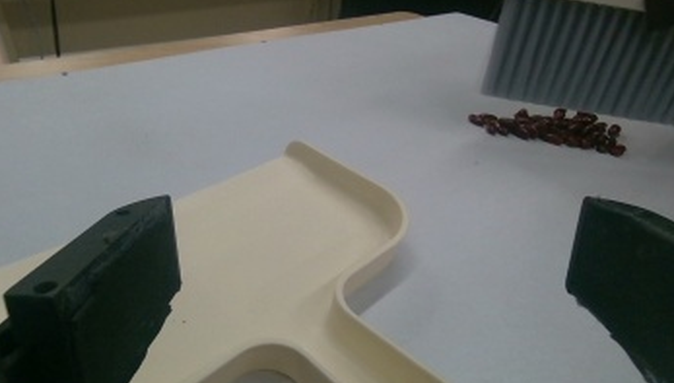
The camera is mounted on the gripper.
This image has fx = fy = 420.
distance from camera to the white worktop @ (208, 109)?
0.312m
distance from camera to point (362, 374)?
0.147m
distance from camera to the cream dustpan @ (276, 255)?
0.192m
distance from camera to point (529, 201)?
0.256m
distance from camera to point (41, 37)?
1.254m
